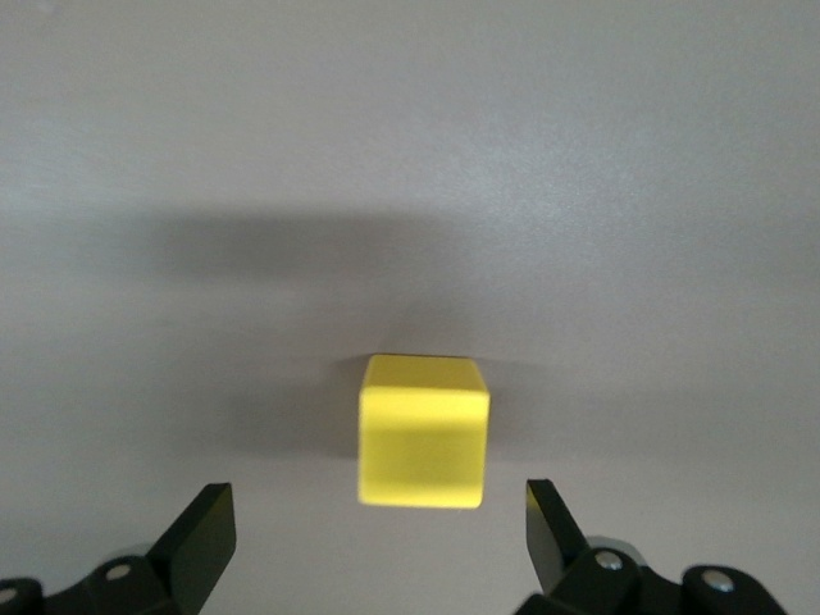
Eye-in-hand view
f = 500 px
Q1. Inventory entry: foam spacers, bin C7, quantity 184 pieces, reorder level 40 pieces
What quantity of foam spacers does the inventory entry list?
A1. The entry lists 184 pieces of foam spacers.

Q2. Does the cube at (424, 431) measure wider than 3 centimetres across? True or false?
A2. True.

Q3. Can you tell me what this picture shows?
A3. A yellow block with rounded edges sits on a plain grey surface, with the two black fingers of a gripper reaching in from the bottom of the view.

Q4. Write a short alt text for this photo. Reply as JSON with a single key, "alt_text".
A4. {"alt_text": "A yellow block on a plain grey surface with two black gripper fingers at the bottom edge"}

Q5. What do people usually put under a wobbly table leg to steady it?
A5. A folded piece of paper or card

